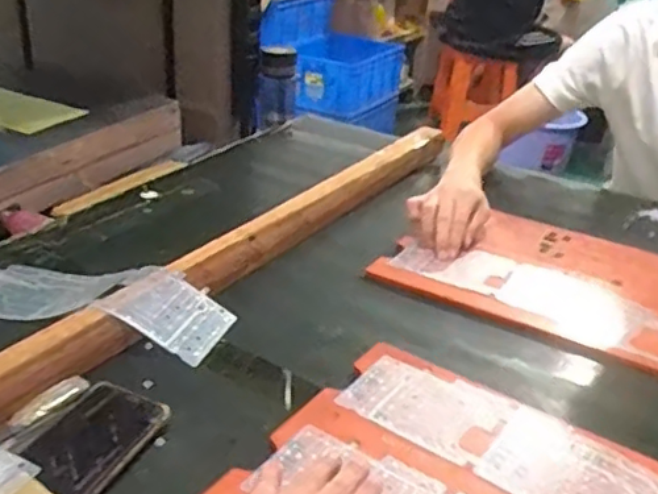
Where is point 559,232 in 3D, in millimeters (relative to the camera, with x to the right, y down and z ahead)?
(299, -19, 974)

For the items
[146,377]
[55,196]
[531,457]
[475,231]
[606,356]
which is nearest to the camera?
[531,457]

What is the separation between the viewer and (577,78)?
3.707 feet

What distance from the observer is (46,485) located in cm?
49.1

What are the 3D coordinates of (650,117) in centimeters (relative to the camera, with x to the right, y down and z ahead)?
(47.6, -19.1, 111.7)

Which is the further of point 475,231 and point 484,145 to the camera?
point 484,145

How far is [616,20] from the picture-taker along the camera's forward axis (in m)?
1.086

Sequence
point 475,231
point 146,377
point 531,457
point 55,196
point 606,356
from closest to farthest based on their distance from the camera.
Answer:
point 531,457
point 146,377
point 606,356
point 475,231
point 55,196

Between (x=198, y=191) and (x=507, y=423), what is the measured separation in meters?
0.557

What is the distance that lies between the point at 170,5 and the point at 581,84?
2.850 ft

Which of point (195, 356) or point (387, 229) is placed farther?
point (387, 229)

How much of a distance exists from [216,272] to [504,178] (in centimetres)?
55.6

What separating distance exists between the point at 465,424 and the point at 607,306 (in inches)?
11.06

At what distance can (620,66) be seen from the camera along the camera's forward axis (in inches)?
43.85

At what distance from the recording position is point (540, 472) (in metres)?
0.579

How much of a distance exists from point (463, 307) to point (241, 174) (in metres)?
0.414

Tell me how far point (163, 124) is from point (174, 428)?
732 millimetres

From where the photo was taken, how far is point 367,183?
1.068 meters

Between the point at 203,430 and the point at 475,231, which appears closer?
the point at 203,430

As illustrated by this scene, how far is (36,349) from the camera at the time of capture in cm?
62.9

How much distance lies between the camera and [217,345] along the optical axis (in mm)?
715

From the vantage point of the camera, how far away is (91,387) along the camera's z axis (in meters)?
0.624

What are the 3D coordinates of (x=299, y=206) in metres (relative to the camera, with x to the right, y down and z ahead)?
(-0.039, -0.053, 0.959)
